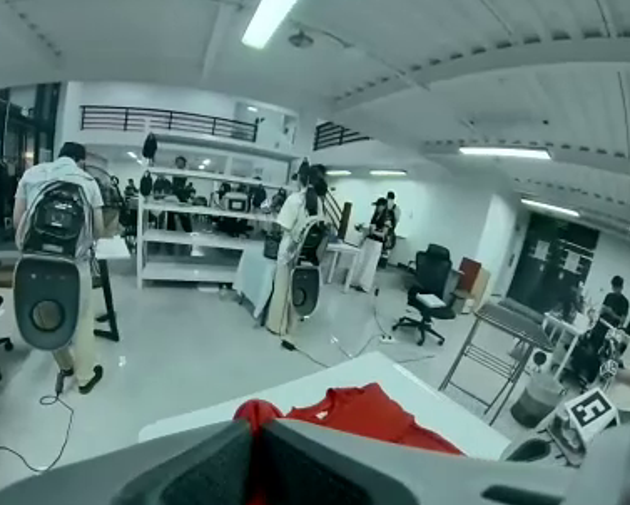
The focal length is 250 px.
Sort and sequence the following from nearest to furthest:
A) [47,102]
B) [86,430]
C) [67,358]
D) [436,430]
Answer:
[436,430], [86,430], [67,358], [47,102]

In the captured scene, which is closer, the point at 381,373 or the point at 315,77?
the point at 381,373

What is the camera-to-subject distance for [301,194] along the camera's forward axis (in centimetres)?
214.0

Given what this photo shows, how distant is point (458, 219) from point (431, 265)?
278.1cm

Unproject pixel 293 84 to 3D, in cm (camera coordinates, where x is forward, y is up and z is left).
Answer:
(335.9, 237.8, 20.2)

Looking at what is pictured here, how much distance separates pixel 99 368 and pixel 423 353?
3086mm

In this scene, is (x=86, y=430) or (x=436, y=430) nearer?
(x=436, y=430)

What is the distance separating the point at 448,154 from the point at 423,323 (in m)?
3.059

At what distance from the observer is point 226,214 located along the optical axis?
112.69 inches

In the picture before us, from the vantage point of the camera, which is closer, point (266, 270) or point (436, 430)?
point (436, 430)

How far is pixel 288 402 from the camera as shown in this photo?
0.533 metres

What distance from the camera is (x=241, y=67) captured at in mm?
2874

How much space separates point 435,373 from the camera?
235.5 cm

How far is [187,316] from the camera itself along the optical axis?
87.15 inches

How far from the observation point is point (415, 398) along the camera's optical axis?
2.168 ft

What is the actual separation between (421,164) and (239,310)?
17.861ft

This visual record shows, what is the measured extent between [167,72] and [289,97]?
172.4 centimetres

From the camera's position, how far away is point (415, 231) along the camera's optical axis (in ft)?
20.236

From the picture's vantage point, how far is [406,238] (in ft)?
20.743

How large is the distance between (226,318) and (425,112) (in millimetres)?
3753

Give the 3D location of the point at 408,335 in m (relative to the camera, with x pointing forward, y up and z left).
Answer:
(3.085, -0.993, -1.205)

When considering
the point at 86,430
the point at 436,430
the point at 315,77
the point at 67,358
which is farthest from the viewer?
the point at 315,77

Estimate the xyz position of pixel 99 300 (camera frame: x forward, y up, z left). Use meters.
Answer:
(1.968, -0.424, 2.202)
